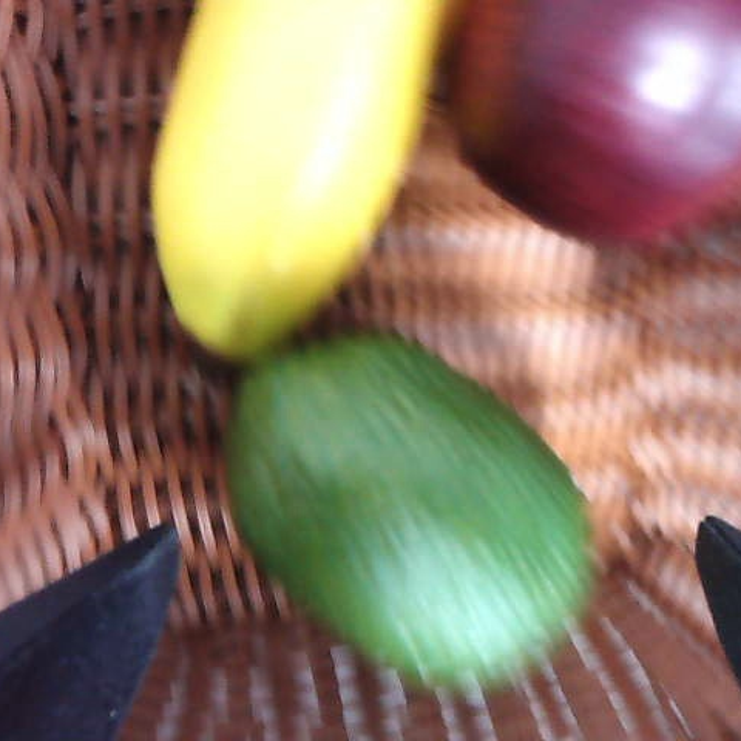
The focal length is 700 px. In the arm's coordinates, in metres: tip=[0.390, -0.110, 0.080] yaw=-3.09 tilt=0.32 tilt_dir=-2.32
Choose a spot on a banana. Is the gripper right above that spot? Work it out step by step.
Banana: at (283, 138)
Spot straight below the gripper: (446, 539)
Gap right in the image ≈ -0.026 m
Gap up in the image ≈ 0.068 m
Image right, in the arm's axes = (cos(yaw), sin(yaw)) = (cos(-3.09), sin(-3.09)) = (-0.999, -0.052)
Image up, in the arm's axes = (-sin(yaw), cos(yaw)) = (0.052, -0.999)
Move = gap right · image right + gap up · image up = -0.026 · (-0.999, -0.052) + 0.068 · (0.052, -0.999) = (0.030, -0.067) m
Target = tip + move = (0.390, -0.110) + (0.030, -0.067) = (0.420, -0.177) m
Length of the move = √(0.030² + (-0.067)²) = 0.073 m
Lined up (within 0.02 m)? 0.073 ≥ 0.02, so no
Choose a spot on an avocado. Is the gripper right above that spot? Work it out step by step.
Avocado: at (406, 508)
Spot straight below the gripper: (446, 539)
Gap right in the image ≈ -0.008 m
Gap up in the image ≈ 0.007 m
Image right, in the arm's axes = (cos(yaw), sin(yaw)) = (cos(-3.09), sin(-3.09)) = (-0.999, -0.052)
Image up, in the arm's axes = (-sin(yaw), cos(yaw)) = (0.052, -0.999)
Move = gap right · image right + gap up · image up = -0.008 · (-0.999, -0.052) + 0.007 · (0.052, -0.999) = (0.008, -0.007) m
Target = tip + move = (0.390, -0.110) + (0.008, -0.007) = (0.398, -0.117) m
Length of the move = √(0.008² + (-0.007)²) = 0.011 m
Lined up (within 0.02 m)? 0.011 < 0.02, so yes
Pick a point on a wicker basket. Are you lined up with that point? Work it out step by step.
Wicker basket: at (706, 355)
Spot straight below the gripper: (446, 539)
Gap right in the image ≈ 0.072 m
Gap up in the image ≈ 0.026 m
Image right, in the arm's axes = (cos(yaw), sin(yaw)) = (cos(-3.09), sin(-3.09)) = (-0.999, -0.052)
Image up, in the arm's axes = (-sin(yaw), cos(yaw)) = (0.052, -0.999)
Move = gap right · image right + gap up · image up = 0.072 · (-0.999, -0.052) + 0.026 · (0.052, -0.999) = (-0.071, -0.030) m
Target = tip + move = (0.390, -0.110) + (-0.071, -0.030) = (0.319, -0.140) m
Length of the move = √((-0.071)² + (-0.030)²) = 0.077 m
Lined up (within 0.02 m)? 0.077 ≥ 0.02, so no
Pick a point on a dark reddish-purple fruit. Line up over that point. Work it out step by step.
Dark reddish-purple fruit: at (638, 101)
Spot straight below the gripper: (446, 539)
Gap right in the image ≈ 0.029 m
Gap up in the image ≈ 0.073 m
Image right, in the arm's axes = (cos(yaw), sin(yaw)) = (cos(-3.09), sin(-3.09)) = (-0.999, -0.052)
Image up, in the arm's axes = (-sin(yaw), cos(yaw)) = (0.052, -0.999)
Move = gap right · image right + gap up · image up = 0.029 · (-0.999, -0.052) + 0.073 · (0.052, -0.999) = (-0.025, -0.074) m
Target = tip + move = (0.390, -0.110) + (-0.025, -0.074) = (0.365, -0.184) m
Length of the move = √((-0.025)² + (-0.074)²) = 0.078 m
Lined up already (within 0.02 m)? 0.078 ≥ 0.02, so no
